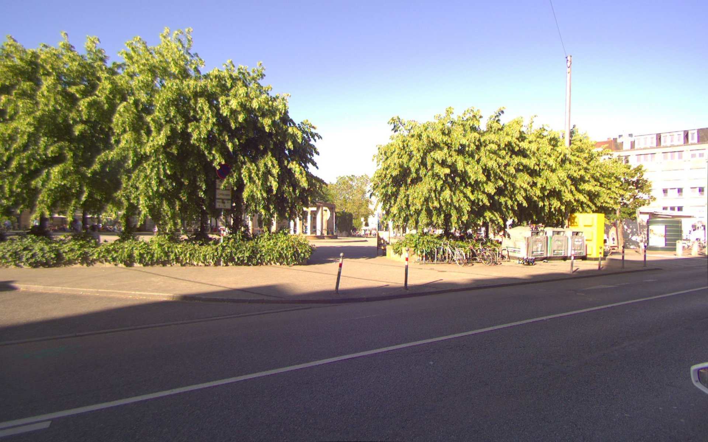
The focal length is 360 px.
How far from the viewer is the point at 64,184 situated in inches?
466

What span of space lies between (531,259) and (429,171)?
6304mm

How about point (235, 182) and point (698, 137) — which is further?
point (698, 137)

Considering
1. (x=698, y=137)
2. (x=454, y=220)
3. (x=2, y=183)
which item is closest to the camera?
(x=2, y=183)

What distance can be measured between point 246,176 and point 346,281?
5646 mm

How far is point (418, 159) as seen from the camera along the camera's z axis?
16057mm

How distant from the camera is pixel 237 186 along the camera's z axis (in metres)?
14.5

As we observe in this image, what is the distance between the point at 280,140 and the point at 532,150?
1229 centimetres

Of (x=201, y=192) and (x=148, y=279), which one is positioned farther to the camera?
(x=201, y=192)

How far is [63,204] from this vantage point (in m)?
12.1

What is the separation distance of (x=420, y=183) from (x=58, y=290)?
12.4 metres

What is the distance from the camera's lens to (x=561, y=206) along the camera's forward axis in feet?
60.5

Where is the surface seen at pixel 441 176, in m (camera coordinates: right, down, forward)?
(3.66, -1.97, 15.72)

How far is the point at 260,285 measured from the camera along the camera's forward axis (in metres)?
9.21

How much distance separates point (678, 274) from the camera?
12.7 m

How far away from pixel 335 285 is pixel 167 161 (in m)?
6.95

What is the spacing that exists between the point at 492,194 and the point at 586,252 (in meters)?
6.88

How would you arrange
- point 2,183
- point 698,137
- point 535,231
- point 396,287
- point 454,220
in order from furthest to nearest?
point 698,137 > point 535,231 > point 454,220 > point 2,183 > point 396,287

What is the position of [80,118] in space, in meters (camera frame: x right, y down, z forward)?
(-9.14, -3.36, 12.01)

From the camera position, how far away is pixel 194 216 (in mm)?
13917

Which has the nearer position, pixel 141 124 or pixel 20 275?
pixel 20 275

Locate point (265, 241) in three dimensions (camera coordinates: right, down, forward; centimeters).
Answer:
(-351, 65, 1399)

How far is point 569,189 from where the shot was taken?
2029 cm
